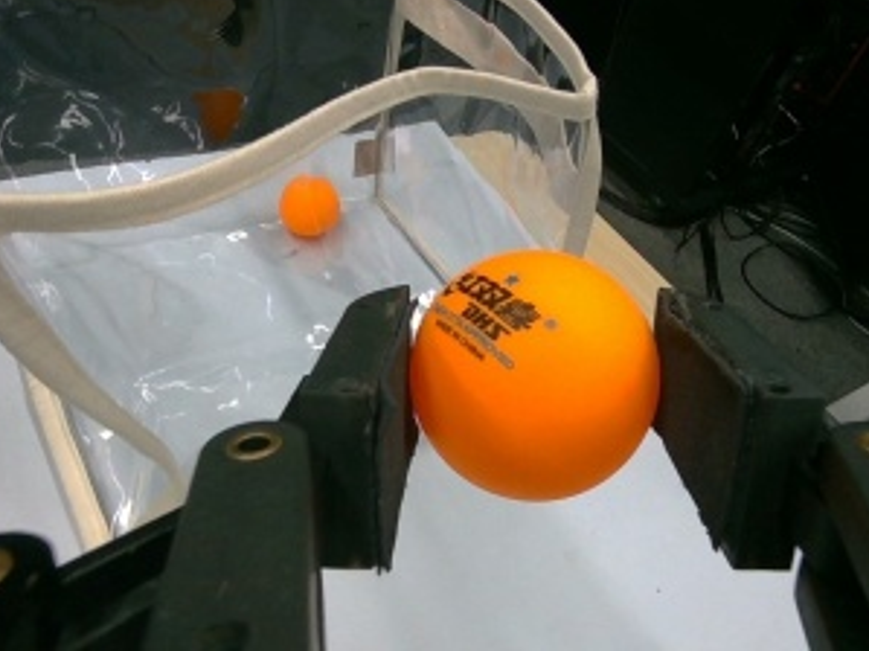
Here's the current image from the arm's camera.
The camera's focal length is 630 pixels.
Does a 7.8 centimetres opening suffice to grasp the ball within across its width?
yes
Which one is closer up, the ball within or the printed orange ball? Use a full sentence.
Looking at the ball within and the printed orange ball, what sits nearer the lens is the printed orange ball.
